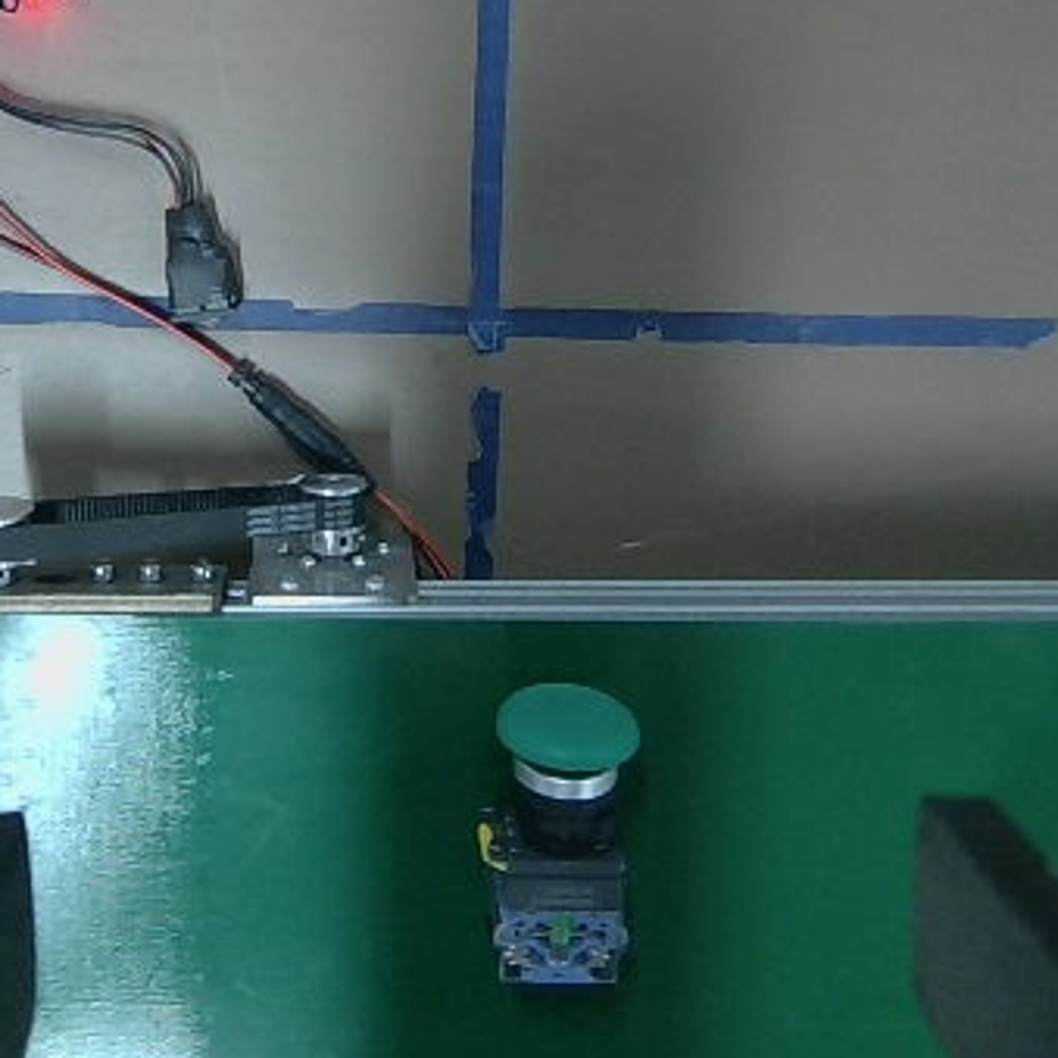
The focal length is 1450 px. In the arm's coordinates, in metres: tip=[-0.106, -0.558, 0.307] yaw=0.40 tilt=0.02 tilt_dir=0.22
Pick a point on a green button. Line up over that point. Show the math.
Green button: at (560, 725)
Spot straight below the gripper: (377, 380)
Offset right in the picture: about 0.048 m
Offset up in the picture: about -0.085 m
Picture right, in the arm's axes = (cos(yaw), sin(yaw)) = (cos(0.40), sin(0.40)) = (0.921, 0.389)
Picture up, in the arm's axes = (-sin(yaw), cos(yaw)) = (-0.389, 0.921)
Move = offset right * picture right + offset up * picture up = 0.048 * (0.921, 0.389) + (-0.085) * (-0.389, 0.921) = (0.077, -0.060) m
Goal = tip + move = (-0.106, -0.558) + (0.077, -0.060) = (-0.029, -0.618) m
Length of the move = sqrt(0.077^2 + (-0.060)^2) = 0.098 m
Lined up before moving (within 0.02 m)? 0.098 >= 0.02, so no
